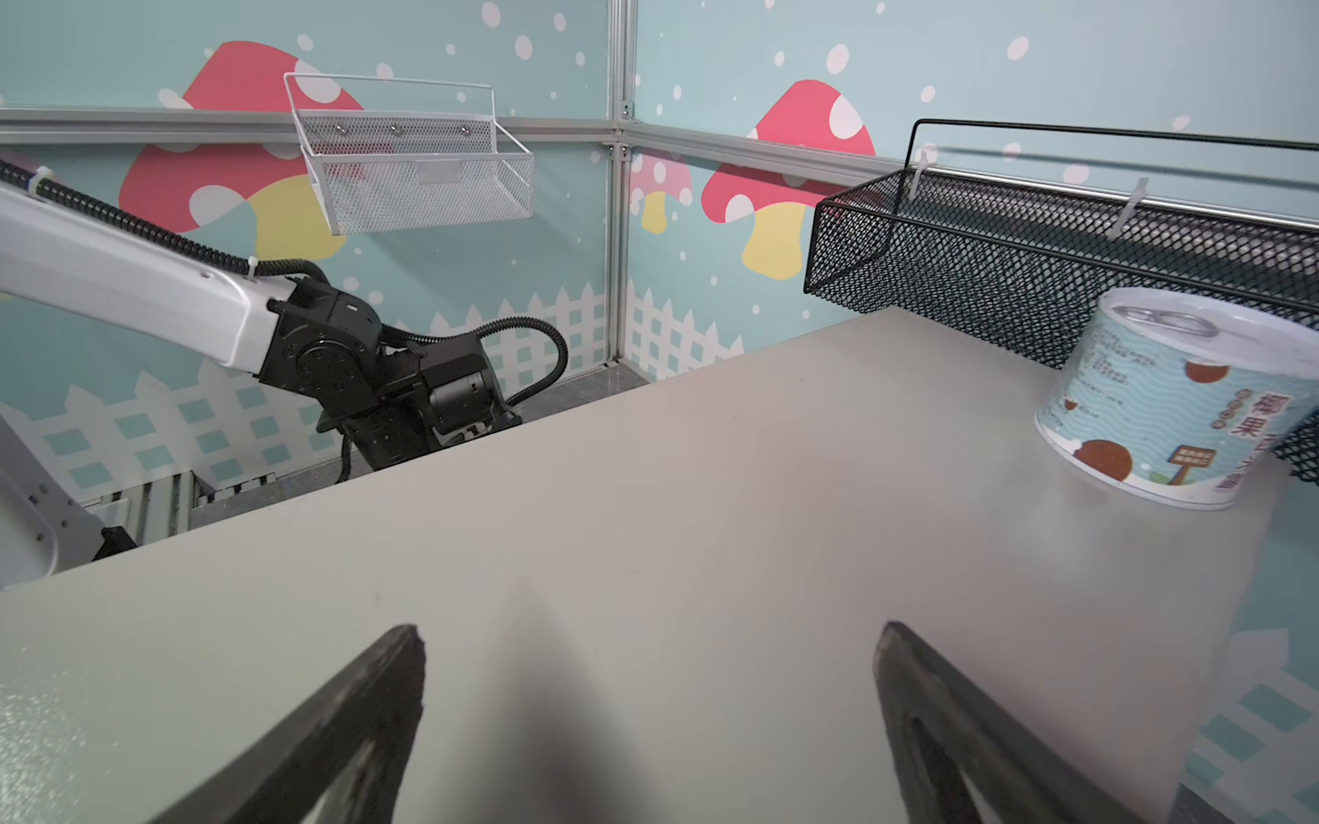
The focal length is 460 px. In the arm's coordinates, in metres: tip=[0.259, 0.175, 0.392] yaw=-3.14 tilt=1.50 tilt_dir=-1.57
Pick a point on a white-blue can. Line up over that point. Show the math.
White-blue can: pixel (1170, 415)
Going straight down, the gripper lands at: (631, 747)
Gap right in the picture ≈ 0.206 m
Gap up in the picture ≈ 0.094 m
Picture right, in the arm's axes = (cos(yaw), sin(yaw)) = (cos(-3.14), sin(-3.14)) = (-1.000, -0.002)
Picture up, in the arm's axes = (-sin(yaw), cos(yaw)) = (0.002, -1.000)
Move = gap right · picture right + gap up · picture up = 0.206 · (-1.000, -0.002) + 0.094 · (0.002, -1.000) = (-0.206, -0.094) m
Goal = tip + move = (0.259, 0.175) + (-0.206, -0.094) = (0.053, 0.081) m
Length of the move = √((-0.206)² + (-0.094)²) = 0.226 m
Lined up before moving (within 0.02 m)? 0.226 ≥ 0.02, so no
